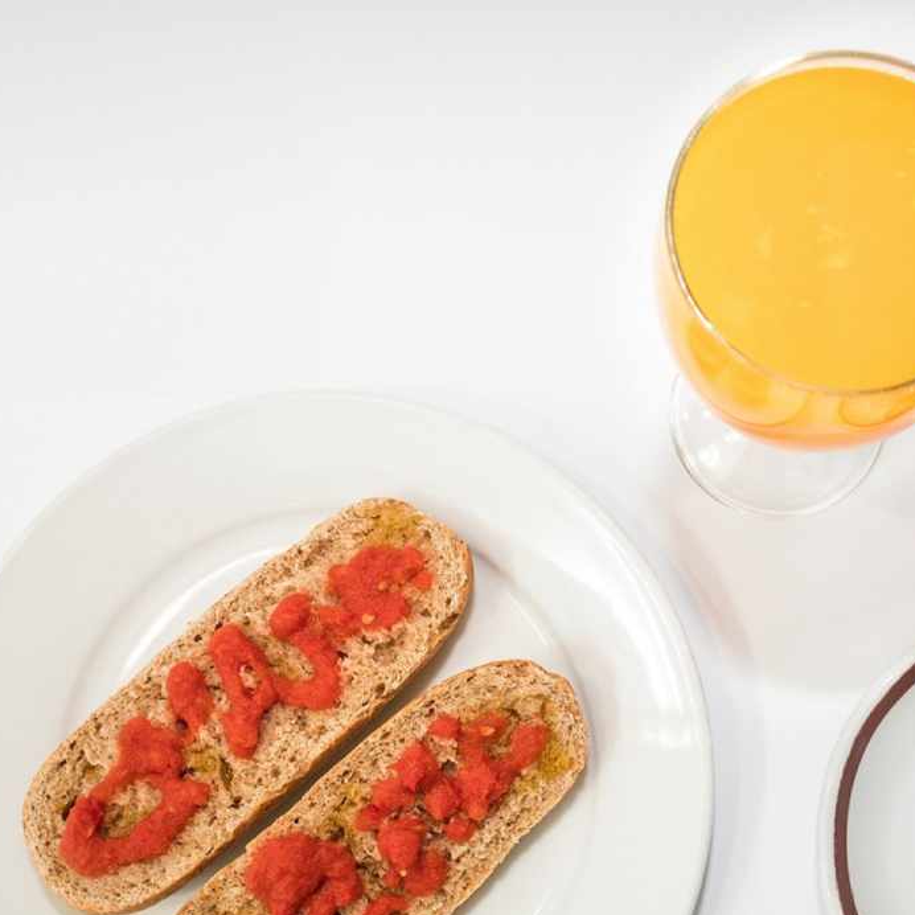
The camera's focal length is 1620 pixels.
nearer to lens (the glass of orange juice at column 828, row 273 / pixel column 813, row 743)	The glass of orange juice at column 828, row 273
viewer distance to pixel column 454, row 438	47 cm
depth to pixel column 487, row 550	48 cm
